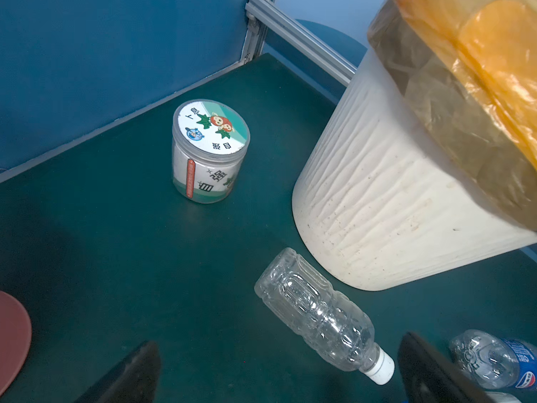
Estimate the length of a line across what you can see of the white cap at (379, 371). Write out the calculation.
Physical size ≈ 2.8 cm
Edge pixels: (373, 380), (390, 357)
Size in pixels = √((390 - 373)² + (380 - 357)²) = 29 px
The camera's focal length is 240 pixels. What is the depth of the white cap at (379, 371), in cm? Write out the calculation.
Distance from the camera = focal length · physical size / size in pixels = 240 · 2.8 / 29 = 23.2 cm
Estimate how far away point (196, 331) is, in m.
0.234
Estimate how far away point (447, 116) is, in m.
0.147
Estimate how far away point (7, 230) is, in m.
0.219
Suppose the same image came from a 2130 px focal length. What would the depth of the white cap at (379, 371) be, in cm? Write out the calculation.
Distance from the camera = focal length · physical size / size in pixels = 2130 · 2.8 / 29 = 205.7 cm
